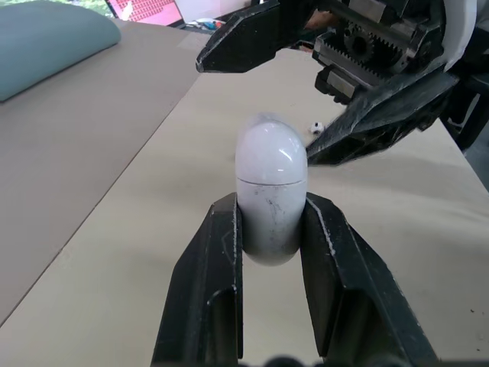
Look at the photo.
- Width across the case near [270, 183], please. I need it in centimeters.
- 1.9 centimeters
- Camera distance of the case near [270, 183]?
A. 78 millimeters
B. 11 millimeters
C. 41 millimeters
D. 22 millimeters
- A
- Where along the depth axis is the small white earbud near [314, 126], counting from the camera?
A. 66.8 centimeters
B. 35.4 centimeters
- B
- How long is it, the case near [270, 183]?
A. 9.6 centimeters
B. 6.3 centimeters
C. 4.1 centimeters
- C
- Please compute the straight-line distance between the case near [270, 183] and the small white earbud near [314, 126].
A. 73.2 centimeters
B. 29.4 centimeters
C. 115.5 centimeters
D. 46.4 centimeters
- B
